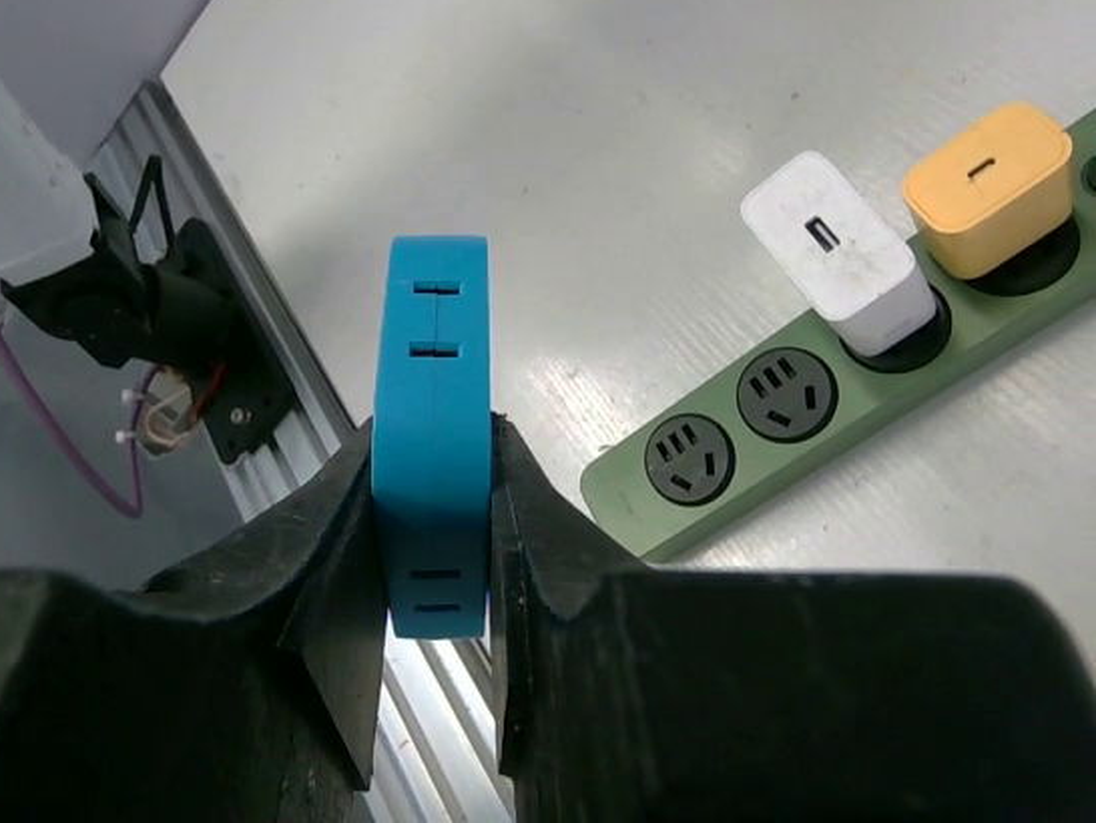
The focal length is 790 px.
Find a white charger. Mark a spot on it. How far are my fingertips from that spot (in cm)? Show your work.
Where the fingertips would meet: pixel (441, 435), depth ≈ 14.9 cm
White charger: pixel (862, 280), depth ≈ 23.5 cm
Ahead = object depth − fingertip depth = 23.5 − 14.9 = 8.6 cm
Right of the fingertips ≈ 12.3 cm
Down from the fingertips ≈ -3.6 cm
Straight-line distance = √(ahead² + right² + down²) = √(8.6² + 12.3² + (-3.6)²) = 15.4 cm
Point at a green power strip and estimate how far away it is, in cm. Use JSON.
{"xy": [647, 522], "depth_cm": 31.8}
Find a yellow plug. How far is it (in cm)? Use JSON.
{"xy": [990, 191], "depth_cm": 23.1}
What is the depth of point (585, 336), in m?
0.387
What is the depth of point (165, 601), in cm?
3.3
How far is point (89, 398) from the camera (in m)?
0.645
